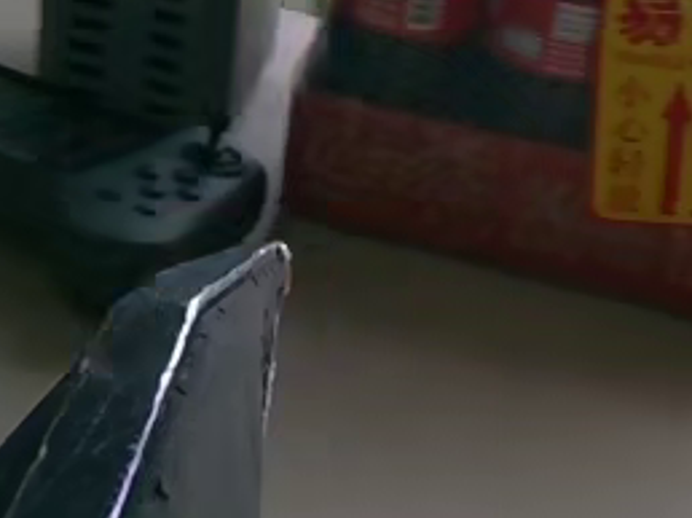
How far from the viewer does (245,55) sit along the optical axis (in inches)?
16.29

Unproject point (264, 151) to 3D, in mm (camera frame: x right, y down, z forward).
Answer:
(-33, -45, 446)

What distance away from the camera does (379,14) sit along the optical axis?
0.374 m

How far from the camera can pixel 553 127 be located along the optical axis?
0.374m

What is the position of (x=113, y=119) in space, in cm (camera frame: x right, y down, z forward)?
(-8.1, -5.0, 38.3)

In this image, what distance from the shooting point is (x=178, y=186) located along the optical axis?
35.4 cm

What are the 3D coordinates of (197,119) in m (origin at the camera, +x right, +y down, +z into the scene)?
(-0.054, -0.052, 0.400)

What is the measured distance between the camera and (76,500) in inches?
2.65

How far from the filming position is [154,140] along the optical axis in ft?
1.229

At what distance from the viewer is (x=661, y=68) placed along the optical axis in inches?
14.01

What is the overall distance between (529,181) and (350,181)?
2.71 inches

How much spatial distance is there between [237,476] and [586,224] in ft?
1.035

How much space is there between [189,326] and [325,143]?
32.4 centimetres

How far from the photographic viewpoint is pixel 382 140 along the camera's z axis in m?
0.394

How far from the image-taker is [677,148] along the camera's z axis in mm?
366

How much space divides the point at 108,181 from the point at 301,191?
87mm
